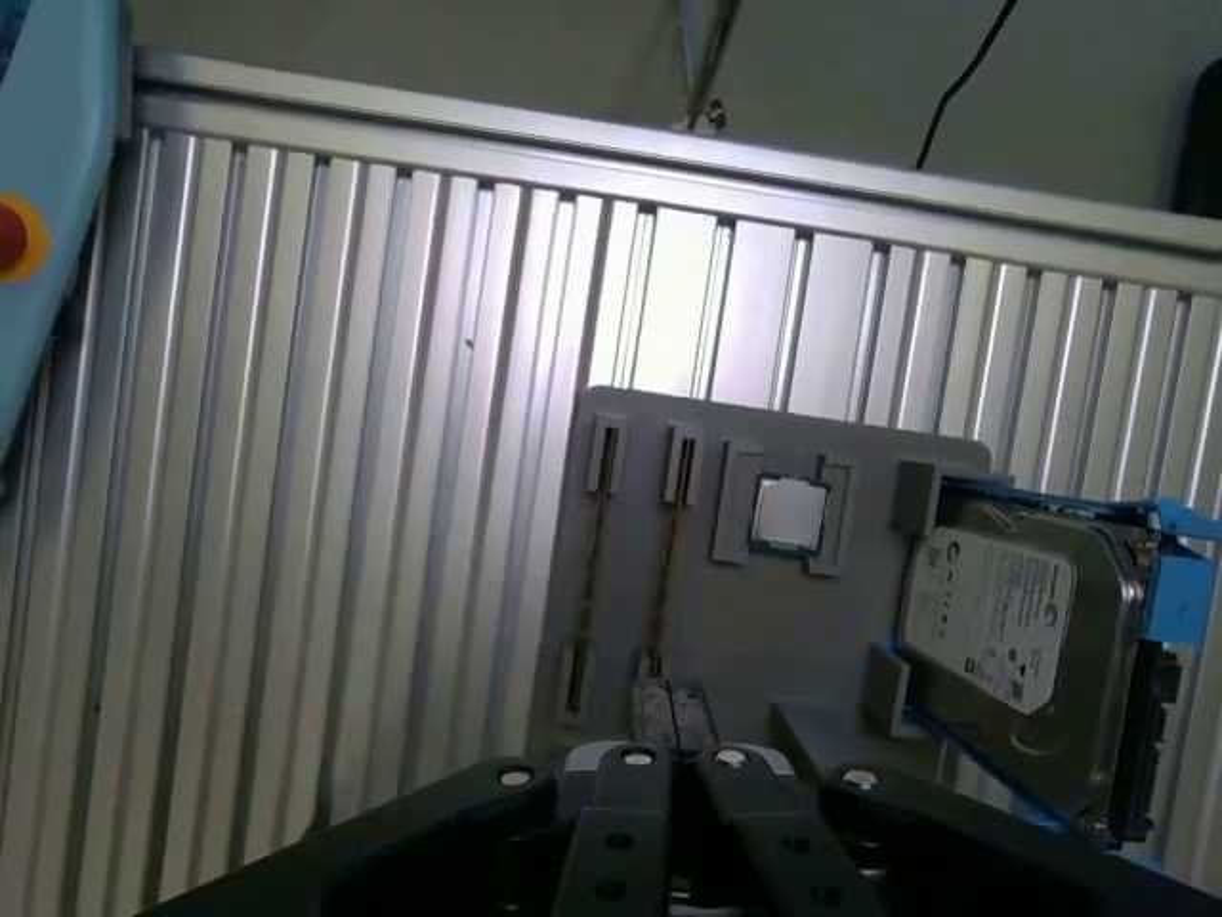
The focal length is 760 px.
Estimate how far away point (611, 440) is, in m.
0.351
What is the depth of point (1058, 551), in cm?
26.3
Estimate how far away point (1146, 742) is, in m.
0.229
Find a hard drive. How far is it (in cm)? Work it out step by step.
Pixel: (1024, 619)
Opposite edges: (1021, 793), (1056, 508)
Size in pixels = sqrt((1056 - 1021)**2 + (793 - 508)**2) = 287 px
True size ~ 10.2 cm
Distance from the camera = focal length * true size / size in pixels = 760 * 10.2 / 287 = 27.0 cm
